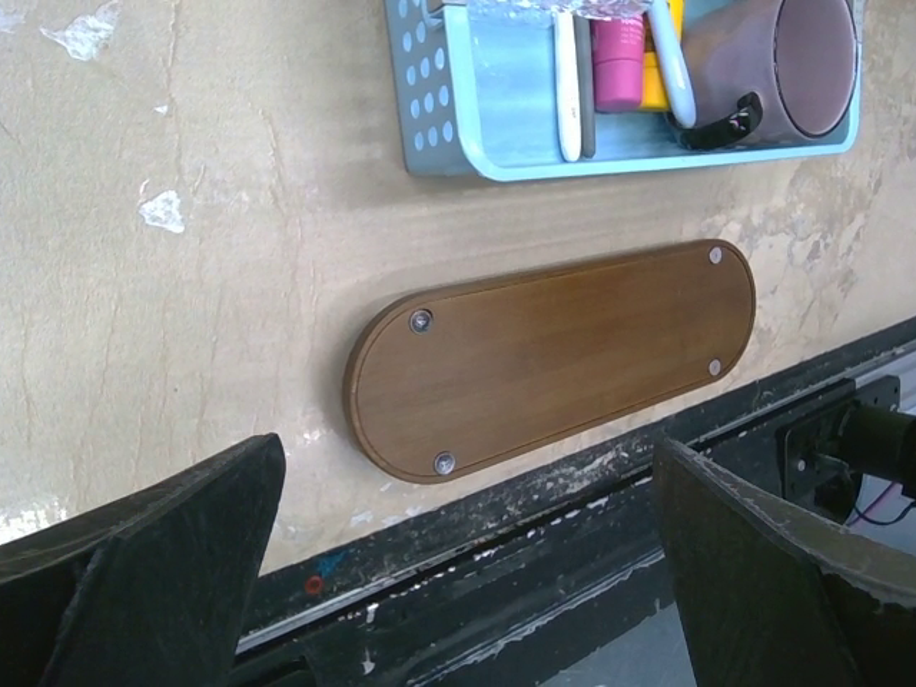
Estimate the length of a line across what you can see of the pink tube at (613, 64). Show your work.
Physical size: about 2.8 cm
Endpoints: (593, 64), (643, 64)
Size in the image = 643 - 593 = 50 px
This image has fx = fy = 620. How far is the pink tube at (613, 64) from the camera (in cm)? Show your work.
Distance = focal length * physical size / size in the image = 620 * 2.8 / 50 = 34.7 cm
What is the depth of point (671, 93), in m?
0.359
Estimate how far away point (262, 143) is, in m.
0.278
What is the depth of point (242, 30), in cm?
26.6
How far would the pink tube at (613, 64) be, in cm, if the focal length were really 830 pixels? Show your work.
Distance = focal length * physical size / size in the image = 830 * 2.8 / 50 = 46.5 cm
